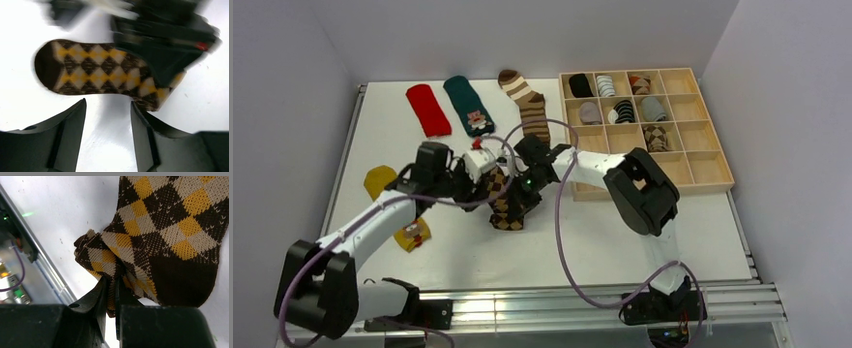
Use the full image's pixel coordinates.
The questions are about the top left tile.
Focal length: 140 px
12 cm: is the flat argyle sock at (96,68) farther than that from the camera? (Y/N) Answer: Y
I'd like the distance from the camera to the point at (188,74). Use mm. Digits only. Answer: 237
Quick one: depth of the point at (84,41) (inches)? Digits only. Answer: 9.3
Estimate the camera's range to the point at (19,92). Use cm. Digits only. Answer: 23.4
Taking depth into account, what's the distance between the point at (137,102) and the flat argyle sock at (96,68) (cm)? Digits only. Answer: 8.5
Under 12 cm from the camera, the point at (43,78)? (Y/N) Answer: N
